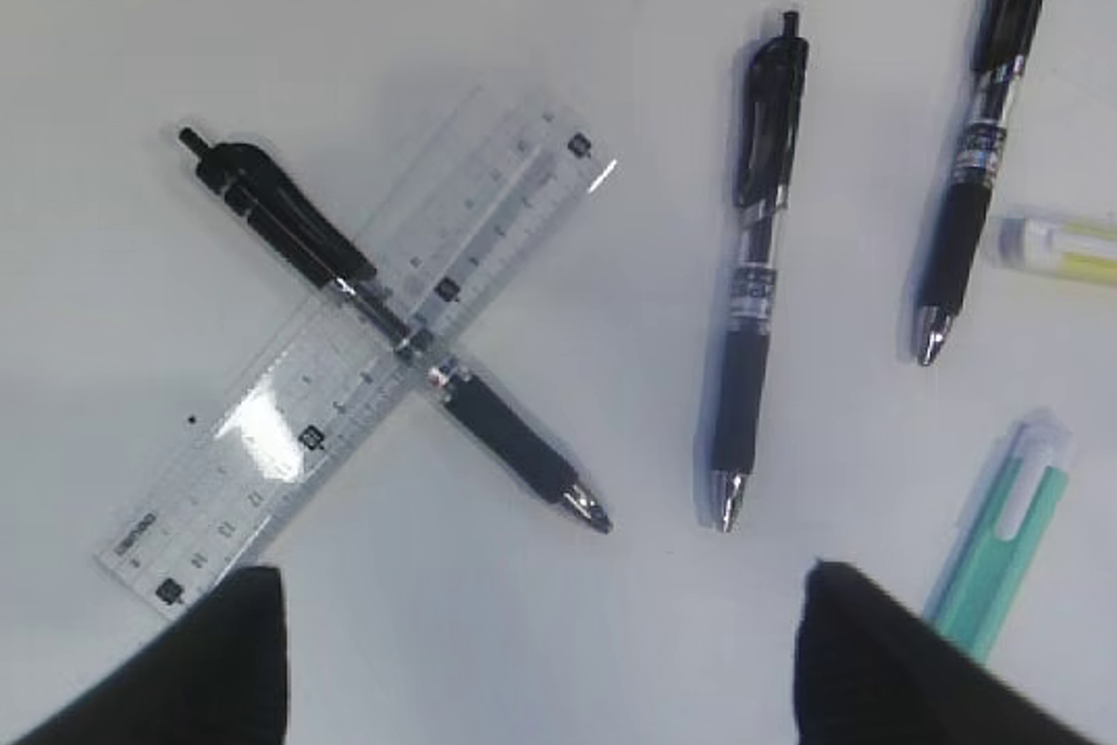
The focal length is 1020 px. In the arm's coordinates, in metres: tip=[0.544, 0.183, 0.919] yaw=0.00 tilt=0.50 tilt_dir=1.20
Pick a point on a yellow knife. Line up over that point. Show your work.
Yellow knife: pixel (1107, 254)
Spot straight below the gripper: (424, 542)
Gap right in the image ≈ 0.196 m
Gap up in the image ≈ 0.082 m
Image right, in the arm's axes = (cos(yaw), sin(yaw)) = (cos(0.00), sin(0.00)) = (1.000, 0.000)
Image up, in the arm's axes = (-sin(yaw), cos(yaw)) = (0.000, 1.000)
Move = gap right * image right + gap up * image up = 0.196 * (1.000, 0.000) + 0.082 * (0.000, 1.000) = (0.196, 0.082) m
Target = tip + move = (0.544, 0.183) + (0.196, 0.082) = (0.740, 0.265) m
Distance to move = sqrt(0.196^2 + 0.082^2) = 0.212 m
Lined up to begin with (within 0.02 m)? 0.212 >= 0.02, so no
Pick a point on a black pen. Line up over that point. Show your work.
Black pen: pixel (504, 440)
Spot straight below the gripper: (424, 542)
Gap right in the image ≈ 0.019 m
Gap up in the image ≈ 0.026 m
Image right, in the arm's axes = (cos(yaw), sin(yaw)) = (cos(0.00), sin(0.00)) = (1.000, 0.000)
Image up, in the arm's axes = (-sin(yaw), cos(yaw)) = (0.000, 1.000)
Move = gap right * image right + gap up * image up = 0.019 * (1.000, 0.000) + 0.026 * (0.000, 1.000) = (0.019, 0.026) m
Target = tip + move = (0.544, 0.183) + (0.019, 0.026) = (0.563, 0.209) m
Distance to move = sqrt(0.019^2 + 0.026^2) = 0.032 m
Lined up to begin with (within 0.02 m)? 0.032 >= 0.02, so no
